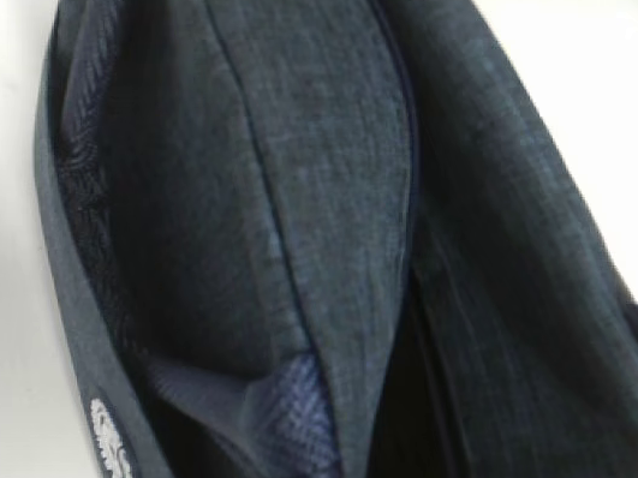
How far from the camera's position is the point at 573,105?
0.408 meters

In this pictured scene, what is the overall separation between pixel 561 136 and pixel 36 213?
0.325m

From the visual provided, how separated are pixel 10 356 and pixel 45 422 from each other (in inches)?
1.37

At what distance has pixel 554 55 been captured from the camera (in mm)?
414

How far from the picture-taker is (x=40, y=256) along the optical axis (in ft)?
0.953

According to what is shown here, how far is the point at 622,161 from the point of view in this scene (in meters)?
0.407

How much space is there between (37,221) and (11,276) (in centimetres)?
3.0

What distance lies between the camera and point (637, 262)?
15.38 inches

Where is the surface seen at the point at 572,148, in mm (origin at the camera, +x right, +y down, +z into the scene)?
(169, -61, 399)

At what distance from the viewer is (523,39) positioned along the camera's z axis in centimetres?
41.1

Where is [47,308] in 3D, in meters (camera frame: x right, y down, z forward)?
(-0.131, 0.033, 0.286)

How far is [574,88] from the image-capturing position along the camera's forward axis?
0.412 metres

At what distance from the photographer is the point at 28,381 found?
277 millimetres

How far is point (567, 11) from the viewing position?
42.7 centimetres

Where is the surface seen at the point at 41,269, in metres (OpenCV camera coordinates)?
(-0.136, 0.015, 0.289)

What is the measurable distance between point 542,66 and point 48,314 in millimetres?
346
